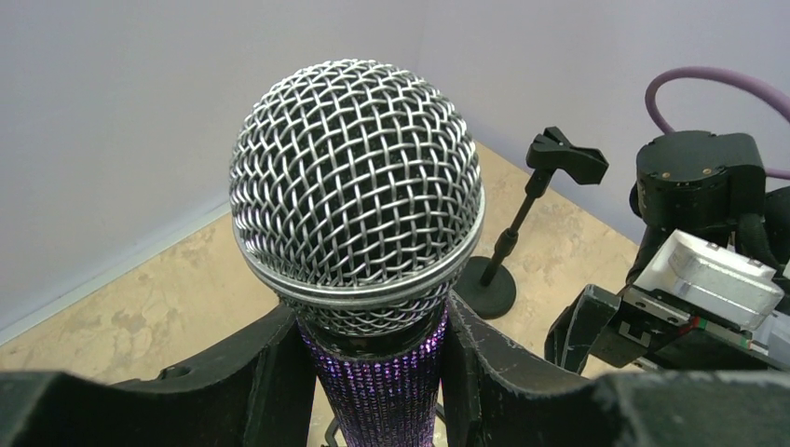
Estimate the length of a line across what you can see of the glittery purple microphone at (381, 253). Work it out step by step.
Physical span ~ 4.1 cm
Edges: (243, 253), (469, 253)
Span in pixels = 469 - 243 = 226 px
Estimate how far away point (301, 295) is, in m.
0.070
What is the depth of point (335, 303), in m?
0.069
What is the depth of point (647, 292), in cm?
25.1
